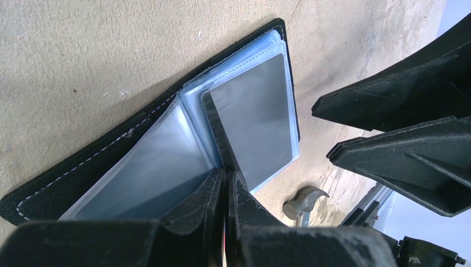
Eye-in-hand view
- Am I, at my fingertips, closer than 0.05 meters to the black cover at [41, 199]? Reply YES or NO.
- NO
